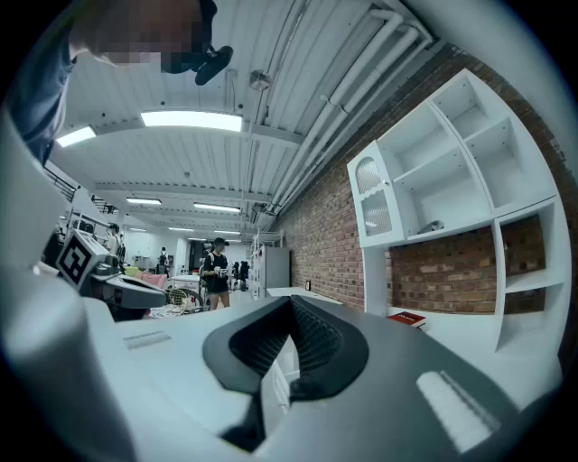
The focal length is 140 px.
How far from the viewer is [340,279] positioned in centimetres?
134.8

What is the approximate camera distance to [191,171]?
7.167ft

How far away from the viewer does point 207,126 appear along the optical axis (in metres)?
1.05

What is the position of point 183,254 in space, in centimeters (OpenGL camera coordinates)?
(-489.3, -120.1, -516.7)

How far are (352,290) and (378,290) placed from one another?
1.501 feet

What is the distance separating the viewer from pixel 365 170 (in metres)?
0.78

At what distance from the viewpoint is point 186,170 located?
83.23 inches

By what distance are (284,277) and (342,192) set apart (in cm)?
188.6

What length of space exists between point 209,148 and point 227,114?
3.364ft

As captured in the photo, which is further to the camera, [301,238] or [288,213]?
[288,213]

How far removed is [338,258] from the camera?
142.5 centimetres

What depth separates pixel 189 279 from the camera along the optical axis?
2123mm

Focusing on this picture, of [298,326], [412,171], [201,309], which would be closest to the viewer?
[298,326]

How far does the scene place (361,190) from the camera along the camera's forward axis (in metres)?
0.81

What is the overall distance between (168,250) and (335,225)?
705.8 cm

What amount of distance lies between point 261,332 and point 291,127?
6.579 feet

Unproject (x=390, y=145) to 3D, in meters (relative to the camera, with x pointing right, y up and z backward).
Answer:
(0.632, 0.529, -0.670)

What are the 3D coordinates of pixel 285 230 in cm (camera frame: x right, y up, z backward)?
(-12.9, -4.6, -314.1)

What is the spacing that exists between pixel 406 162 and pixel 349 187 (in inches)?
26.23

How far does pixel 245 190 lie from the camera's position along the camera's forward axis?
9.702 ft

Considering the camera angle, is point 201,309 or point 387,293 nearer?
point 387,293

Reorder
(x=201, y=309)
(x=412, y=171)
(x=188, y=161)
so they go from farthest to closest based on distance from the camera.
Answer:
(x=188, y=161)
(x=201, y=309)
(x=412, y=171)

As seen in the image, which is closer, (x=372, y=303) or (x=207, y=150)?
(x=372, y=303)
